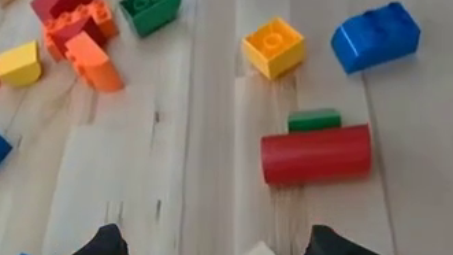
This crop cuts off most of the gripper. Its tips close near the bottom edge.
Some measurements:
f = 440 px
Operator: Is the gripper going to be short of the red cylinder even after moving 7 cm in the direction it points? True or false?
Robot: true
Operator: Project the fingertip-to-long blue block @ (375, 39) vector onto the approach axis: how long is it?
Robot: 20.8 cm
Operator: How far away along the pointing direction is the yellow block @ (274, 47) from the gripper fingertips?
Robot: 22.6 cm
Operator: Determine whether the long blue block @ (375, 39) is positioned to the right of the gripper in the frame. True or false?
Robot: true
